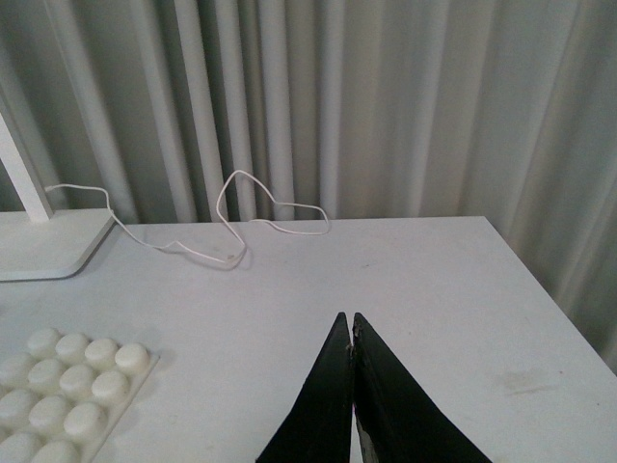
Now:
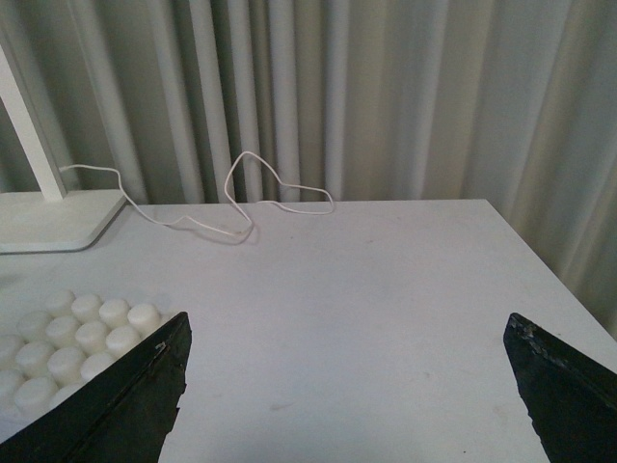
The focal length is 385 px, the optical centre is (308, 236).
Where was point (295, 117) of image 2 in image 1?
[289, 135]
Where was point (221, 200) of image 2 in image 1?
[213, 218]
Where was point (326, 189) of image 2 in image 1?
[321, 206]
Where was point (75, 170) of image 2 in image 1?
[61, 189]
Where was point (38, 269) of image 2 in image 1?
[22, 300]
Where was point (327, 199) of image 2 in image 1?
[322, 217]
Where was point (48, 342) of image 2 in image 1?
[31, 390]
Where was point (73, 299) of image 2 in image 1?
[58, 338]
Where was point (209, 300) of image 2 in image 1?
[201, 335]
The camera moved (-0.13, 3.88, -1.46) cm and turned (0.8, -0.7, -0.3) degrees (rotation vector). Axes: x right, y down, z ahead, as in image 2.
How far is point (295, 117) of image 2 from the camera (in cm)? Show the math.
Match in image 1: (289, 135)
Lens distortion: small
Corrected for the turn = (289, 135) rotated by (-0.8, 0.7, 0.3) degrees = (294, 141)
Parallax in y = 141 − 117 = 24 px
Pixels from centre = 141 − 236 = -95 px
Depth = (focal length × move down − pixels from centre × move ahead) / parallax = (385 × 3.88 − (-95) × (-1.46)) / 24 = (1493.8 − 138.7) / 24 = 1355.1 / 24 = 56.5 cm
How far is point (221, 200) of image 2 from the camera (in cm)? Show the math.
Match in image 1: (213, 218)
Lens distortion: small
Corrected for the turn = (213, 218) rotated by (-0.8, 0.7, 0.3) degrees = (218, 223)
Parallax in y = 223 − 200 = 23 px
Pixels from centre = 223 − 236 = -13 px
Depth = (focal length × move down − pixels from centre × move ahead) / parallax = (385 × 3.88 − (-13) × (-1.46)) / 23 = (1493.8 − 18.98) / 23 = 1474.82 / 23 = 64.1 cm
